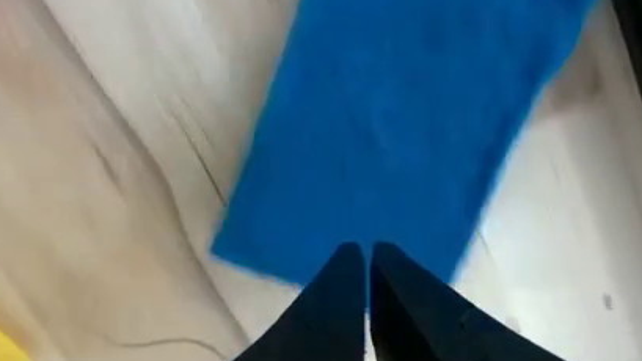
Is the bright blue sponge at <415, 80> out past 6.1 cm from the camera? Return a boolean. true
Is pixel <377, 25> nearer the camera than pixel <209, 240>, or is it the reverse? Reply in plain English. Closer: pixel <377, 25>
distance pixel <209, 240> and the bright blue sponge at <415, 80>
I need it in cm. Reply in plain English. Roughly 7.2 cm.
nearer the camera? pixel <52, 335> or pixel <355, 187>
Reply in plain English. That's pixel <355, 187>.
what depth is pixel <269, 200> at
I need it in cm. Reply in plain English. About 13.7 cm.
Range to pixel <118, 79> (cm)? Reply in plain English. Maybe 13.6 cm.
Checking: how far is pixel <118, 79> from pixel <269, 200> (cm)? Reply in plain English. They're about 5.1 cm apart.
